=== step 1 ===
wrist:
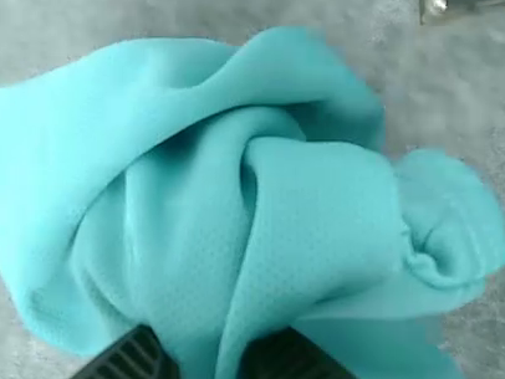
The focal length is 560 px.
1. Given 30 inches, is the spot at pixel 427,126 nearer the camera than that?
yes
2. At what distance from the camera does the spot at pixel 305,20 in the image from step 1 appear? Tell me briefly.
Depth: 11.3 inches.
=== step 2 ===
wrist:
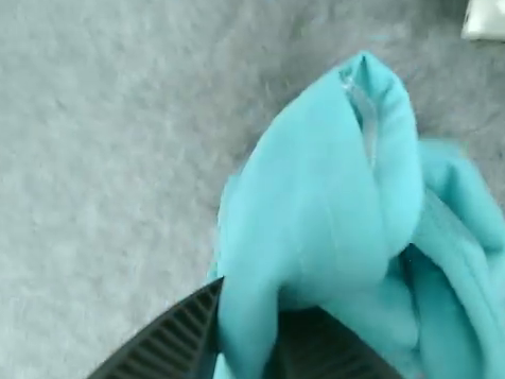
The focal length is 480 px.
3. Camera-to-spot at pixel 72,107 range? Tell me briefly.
About 15.5 inches from the camera.
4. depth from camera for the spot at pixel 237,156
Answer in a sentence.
The spot at pixel 237,156 sits about 13.0 inches away.
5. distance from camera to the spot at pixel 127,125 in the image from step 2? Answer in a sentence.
Its depth is about 14.6 inches.
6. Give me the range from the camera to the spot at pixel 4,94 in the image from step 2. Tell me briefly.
Roughly 16.8 inches from the viewpoint.
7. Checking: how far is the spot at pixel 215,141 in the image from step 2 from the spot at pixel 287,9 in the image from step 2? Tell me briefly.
Around 3.9 inches.
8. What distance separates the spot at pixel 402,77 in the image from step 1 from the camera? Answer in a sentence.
I'd say 10.7 inches.
